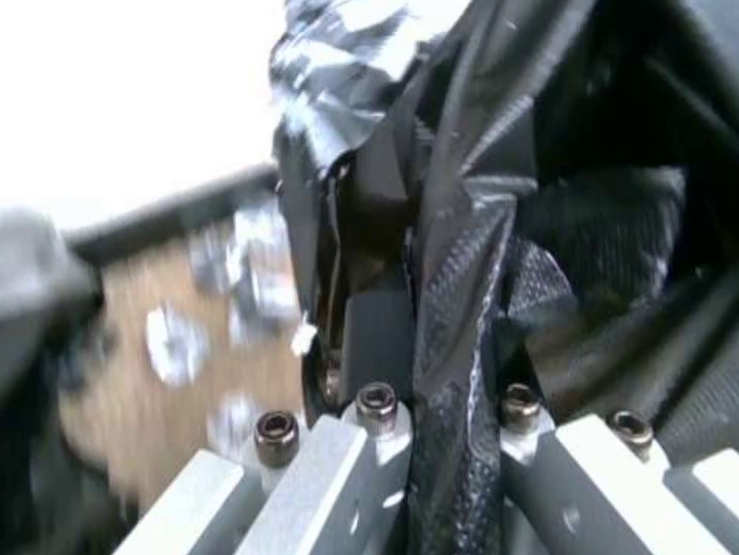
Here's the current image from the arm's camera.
Q1. closer to camera: point (3, 219) or point (103, 130)?
A1. Point (3, 219).

Q2. Estimate depth: point (177, 119).
A2. 0.462 metres.

Q3. Find the depth of point (126, 168).
A3. 0.469 metres.

Q4. how far away is point (13, 504) from the camera in this shot
A4. 0.292 metres.

Q5. Tell me how far into the scene point (180, 76) sits, measured from the camera.
A5. 0.435 metres.

Q6. What's the camera's distance to point (60, 29)?
A6. 0.365 metres.

